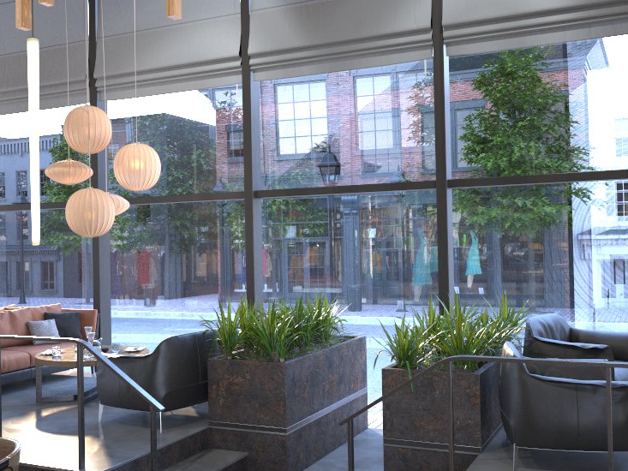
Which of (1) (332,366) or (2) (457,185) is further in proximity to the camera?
(2) (457,185)

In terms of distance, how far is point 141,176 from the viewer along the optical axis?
24.0 feet

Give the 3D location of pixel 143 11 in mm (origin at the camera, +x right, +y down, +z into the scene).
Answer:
(-1953, -2567, 8619)

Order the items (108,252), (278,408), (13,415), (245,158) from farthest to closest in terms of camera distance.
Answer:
(108,252), (245,158), (13,415), (278,408)

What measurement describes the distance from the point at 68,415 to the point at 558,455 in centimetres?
401

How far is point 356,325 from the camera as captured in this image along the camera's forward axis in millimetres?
20140

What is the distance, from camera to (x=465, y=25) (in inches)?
281

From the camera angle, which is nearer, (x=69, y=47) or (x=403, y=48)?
(x=403, y=48)

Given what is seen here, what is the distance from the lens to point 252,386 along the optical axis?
5.95 m

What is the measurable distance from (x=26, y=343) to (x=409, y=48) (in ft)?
17.0

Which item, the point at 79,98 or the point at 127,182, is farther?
the point at 79,98

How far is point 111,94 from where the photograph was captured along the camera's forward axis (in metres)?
8.82

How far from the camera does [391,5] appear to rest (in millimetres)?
7412

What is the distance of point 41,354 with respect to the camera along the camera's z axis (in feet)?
23.9

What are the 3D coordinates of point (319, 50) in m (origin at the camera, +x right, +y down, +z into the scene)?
(0.05, -1.87, 7.70)

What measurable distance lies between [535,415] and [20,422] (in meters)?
4.16

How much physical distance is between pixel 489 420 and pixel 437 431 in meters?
0.43

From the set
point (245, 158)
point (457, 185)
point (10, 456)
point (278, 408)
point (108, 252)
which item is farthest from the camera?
point (108, 252)

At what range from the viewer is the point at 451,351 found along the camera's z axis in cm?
548

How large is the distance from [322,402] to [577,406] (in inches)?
93.7

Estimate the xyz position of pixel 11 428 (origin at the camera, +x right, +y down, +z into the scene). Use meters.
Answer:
(-2.46, 1.57, 6.08)

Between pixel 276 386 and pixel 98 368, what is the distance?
153 centimetres

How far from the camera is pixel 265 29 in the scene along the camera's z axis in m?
7.96
